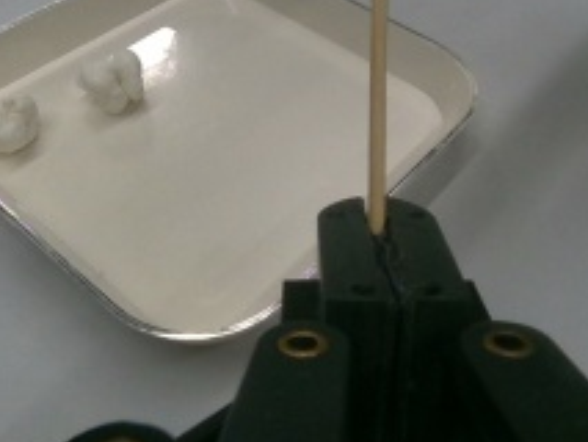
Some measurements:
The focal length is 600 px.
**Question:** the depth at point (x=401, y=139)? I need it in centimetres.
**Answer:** 21.5 centimetres.

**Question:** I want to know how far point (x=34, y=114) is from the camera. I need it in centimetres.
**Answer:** 20.1 centimetres.

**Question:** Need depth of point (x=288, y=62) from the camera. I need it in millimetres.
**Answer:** 238 millimetres.

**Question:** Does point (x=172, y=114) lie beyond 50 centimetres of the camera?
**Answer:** No.

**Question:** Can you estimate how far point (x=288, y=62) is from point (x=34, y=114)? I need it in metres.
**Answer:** 0.096 metres.

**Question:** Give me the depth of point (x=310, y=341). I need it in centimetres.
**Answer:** 7.2 centimetres.

